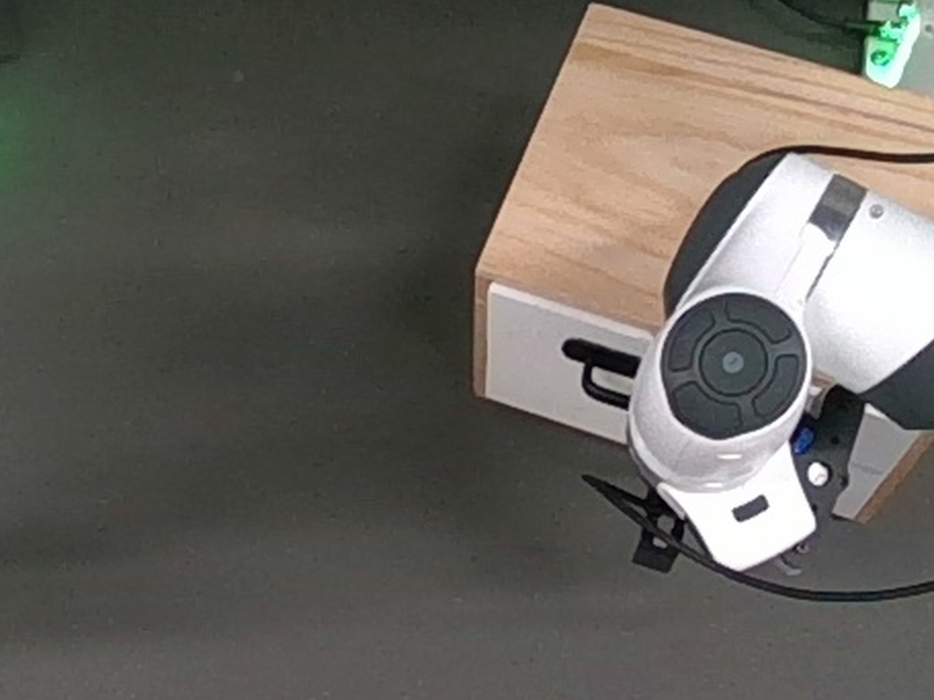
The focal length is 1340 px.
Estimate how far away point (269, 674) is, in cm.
108.1
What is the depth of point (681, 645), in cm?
107.8
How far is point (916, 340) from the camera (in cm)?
65.7
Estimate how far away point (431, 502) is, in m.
1.127
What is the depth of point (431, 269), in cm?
120.0
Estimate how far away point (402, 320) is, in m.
1.187
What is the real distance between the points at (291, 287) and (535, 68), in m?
0.317
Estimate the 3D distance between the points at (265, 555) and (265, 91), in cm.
46.2
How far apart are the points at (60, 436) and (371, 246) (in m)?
0.326
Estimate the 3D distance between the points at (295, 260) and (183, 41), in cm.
27.2
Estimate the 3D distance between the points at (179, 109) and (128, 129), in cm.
5.2
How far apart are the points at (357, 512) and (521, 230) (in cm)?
28.2
